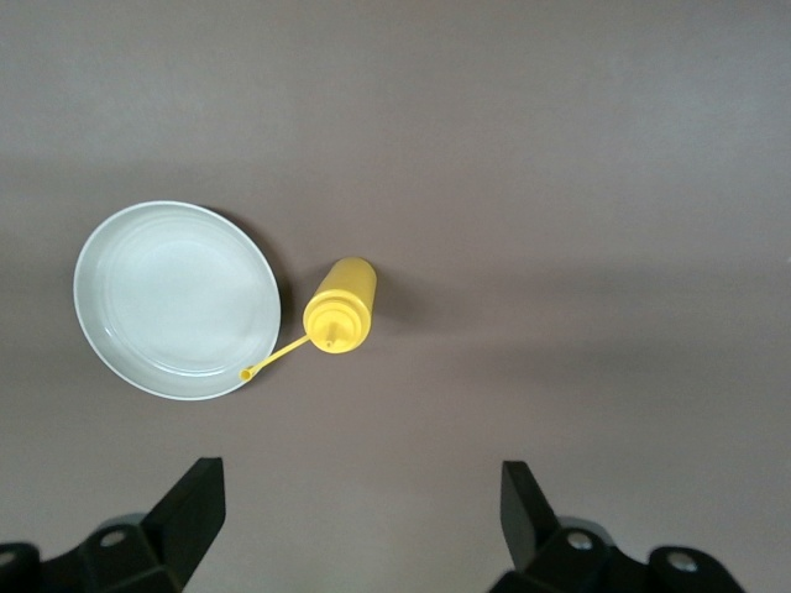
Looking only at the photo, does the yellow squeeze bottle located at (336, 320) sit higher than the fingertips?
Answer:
Yes
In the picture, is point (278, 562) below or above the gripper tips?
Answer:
Below
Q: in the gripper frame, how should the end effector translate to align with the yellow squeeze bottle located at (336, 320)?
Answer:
Left by 3.1cm, up by 2.5cm
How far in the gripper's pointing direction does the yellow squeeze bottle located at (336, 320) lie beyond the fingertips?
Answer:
~17.4cm
